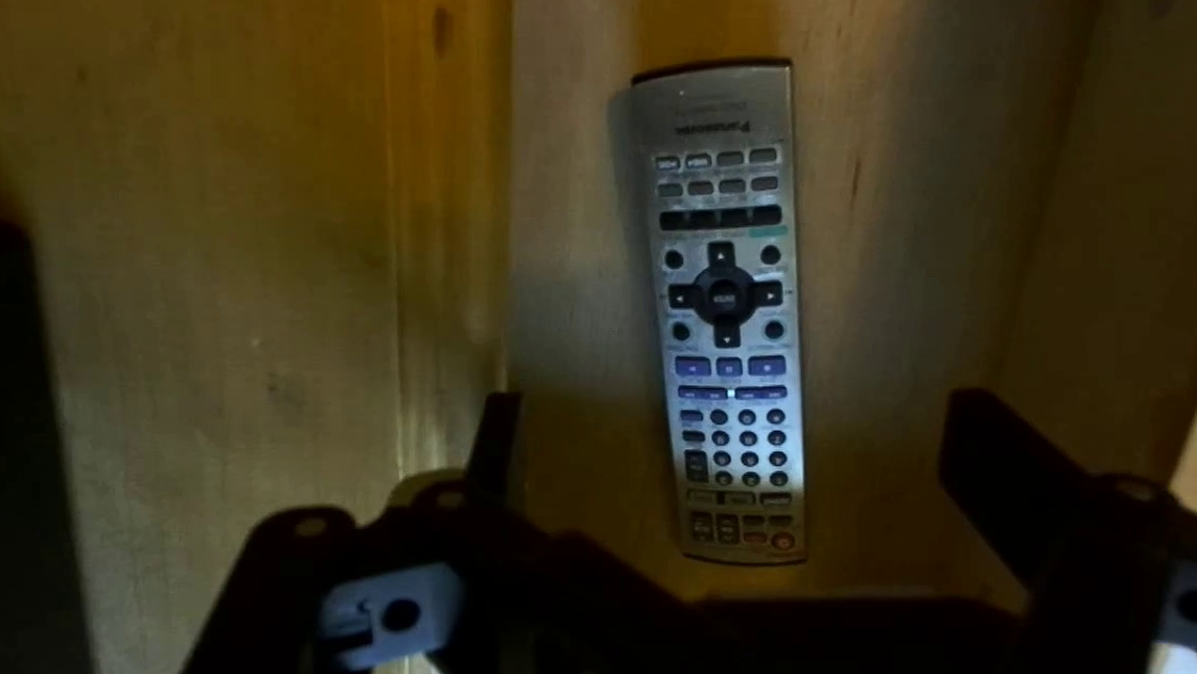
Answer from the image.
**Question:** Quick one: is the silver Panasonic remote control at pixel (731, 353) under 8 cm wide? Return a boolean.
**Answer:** True

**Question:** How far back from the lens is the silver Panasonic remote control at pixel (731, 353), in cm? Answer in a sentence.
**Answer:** The picture puts the silver Panasonic remote control at pixel (731, 353) at a depth of 27.6 cm.

